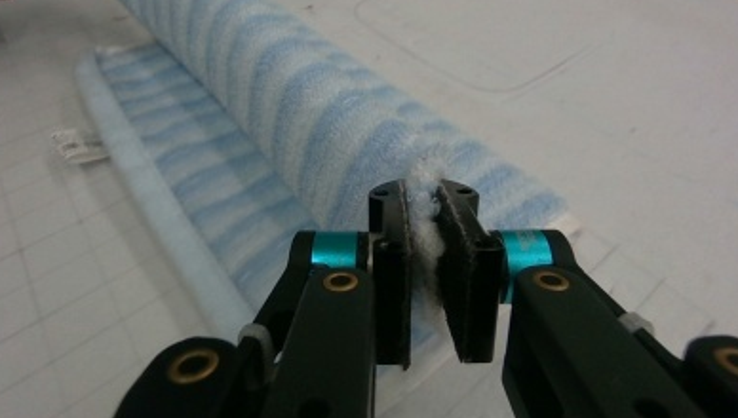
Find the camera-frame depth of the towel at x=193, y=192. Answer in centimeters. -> 18.6 centimeters
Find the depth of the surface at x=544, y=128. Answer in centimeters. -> 20.8 centimeters
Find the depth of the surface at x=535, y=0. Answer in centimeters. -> 29.3 centimeters
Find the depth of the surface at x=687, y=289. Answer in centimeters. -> 15.2 centimeters
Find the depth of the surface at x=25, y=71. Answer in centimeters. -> 25.4 centimeters
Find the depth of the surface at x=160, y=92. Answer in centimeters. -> 23.5 centimeters
